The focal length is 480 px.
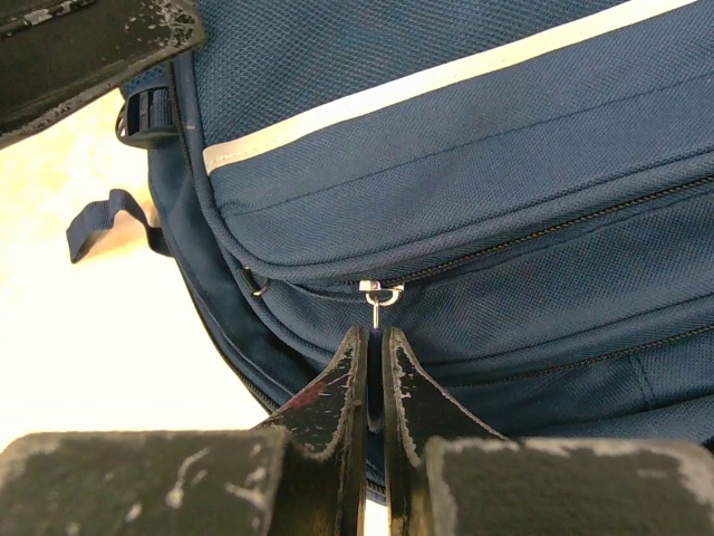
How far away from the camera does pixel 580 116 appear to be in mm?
138

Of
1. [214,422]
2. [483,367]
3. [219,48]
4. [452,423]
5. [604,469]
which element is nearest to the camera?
[604,469]

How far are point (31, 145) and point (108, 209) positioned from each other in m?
0.10

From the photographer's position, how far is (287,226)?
0.548 feet

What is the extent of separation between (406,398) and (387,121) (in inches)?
4.00

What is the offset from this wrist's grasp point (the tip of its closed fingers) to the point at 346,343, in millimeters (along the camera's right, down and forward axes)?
(-10, -2, -23)

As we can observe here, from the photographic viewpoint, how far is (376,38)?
0.17 meters

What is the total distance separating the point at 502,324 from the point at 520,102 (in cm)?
7.0

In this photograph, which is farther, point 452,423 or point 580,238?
point 580,238

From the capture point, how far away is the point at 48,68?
143 mm

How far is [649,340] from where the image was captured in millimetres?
152

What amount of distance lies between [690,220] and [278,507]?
15.4cm

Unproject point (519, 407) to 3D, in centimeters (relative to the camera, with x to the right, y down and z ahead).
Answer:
(5.7, 4.8, 16.4)

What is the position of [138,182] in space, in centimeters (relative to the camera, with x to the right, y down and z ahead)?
(-14.3, -5.6, 32.7)

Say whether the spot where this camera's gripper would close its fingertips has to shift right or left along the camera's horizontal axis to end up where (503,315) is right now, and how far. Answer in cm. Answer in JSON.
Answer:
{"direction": "right", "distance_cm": 4.1}

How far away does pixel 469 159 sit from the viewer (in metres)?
0.15

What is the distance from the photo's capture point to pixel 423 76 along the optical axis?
0.16m

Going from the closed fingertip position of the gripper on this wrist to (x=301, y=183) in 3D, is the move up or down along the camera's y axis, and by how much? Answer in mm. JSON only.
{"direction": "up", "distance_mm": 50}

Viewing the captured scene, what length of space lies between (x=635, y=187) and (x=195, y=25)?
15.5 cm

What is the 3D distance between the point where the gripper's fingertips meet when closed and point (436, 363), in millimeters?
26

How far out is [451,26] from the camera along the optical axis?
0.16 metres

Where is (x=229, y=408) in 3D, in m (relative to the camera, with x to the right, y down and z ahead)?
(-0.070, 0.077, 0.270)

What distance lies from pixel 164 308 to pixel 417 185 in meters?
0.20

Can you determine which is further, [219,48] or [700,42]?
[219,48]

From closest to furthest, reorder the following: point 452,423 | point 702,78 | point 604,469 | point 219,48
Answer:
point 604,469, point 452,423, point 702,78, point 219,48

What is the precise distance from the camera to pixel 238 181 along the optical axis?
17.7 centimetres
